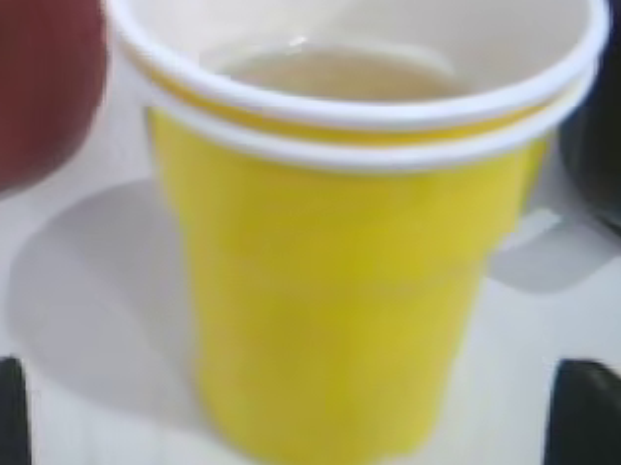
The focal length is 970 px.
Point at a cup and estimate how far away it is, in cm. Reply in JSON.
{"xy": [344, 221], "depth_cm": 12.6}
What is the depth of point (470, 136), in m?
0.12
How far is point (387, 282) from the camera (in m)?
0.14
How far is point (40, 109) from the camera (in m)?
0.22
